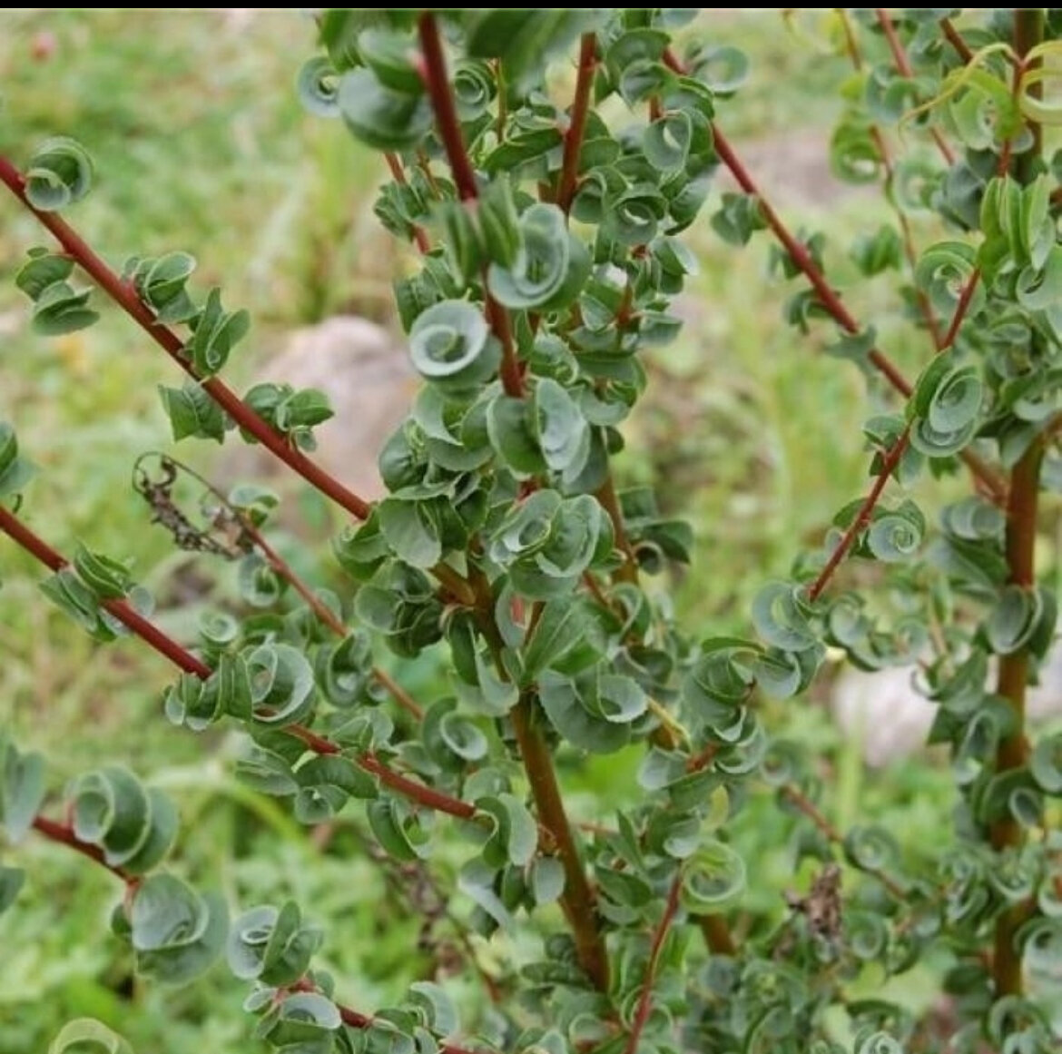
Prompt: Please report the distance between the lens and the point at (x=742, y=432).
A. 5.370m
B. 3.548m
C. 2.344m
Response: C

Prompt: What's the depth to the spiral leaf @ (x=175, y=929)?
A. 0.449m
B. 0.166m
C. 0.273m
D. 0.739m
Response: D

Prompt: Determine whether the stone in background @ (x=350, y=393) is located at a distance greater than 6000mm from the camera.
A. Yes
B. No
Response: B

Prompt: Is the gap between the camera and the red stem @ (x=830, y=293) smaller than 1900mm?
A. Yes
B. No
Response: A

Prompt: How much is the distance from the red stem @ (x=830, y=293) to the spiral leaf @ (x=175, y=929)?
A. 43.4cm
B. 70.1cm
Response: A

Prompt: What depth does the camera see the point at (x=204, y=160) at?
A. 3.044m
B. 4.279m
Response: A

